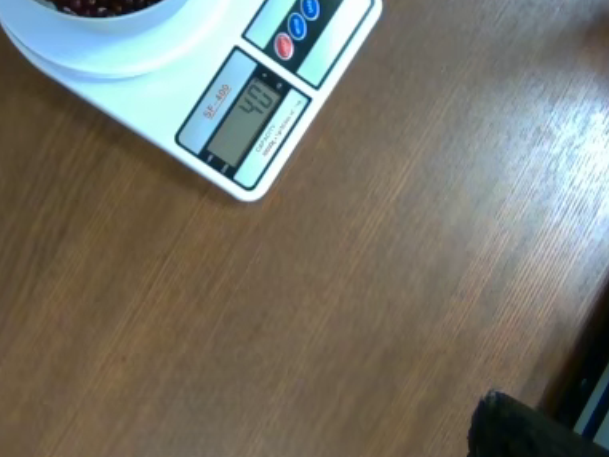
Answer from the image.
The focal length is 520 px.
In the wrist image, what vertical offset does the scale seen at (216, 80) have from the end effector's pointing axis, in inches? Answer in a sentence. The scale is 0.7 inches up.
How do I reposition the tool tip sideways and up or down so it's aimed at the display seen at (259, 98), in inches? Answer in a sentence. Move the gripper 0.5 inches to the right and 0.3 inches up.
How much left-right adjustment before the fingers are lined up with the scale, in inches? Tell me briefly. Estimate: 0.5 inches to the left.
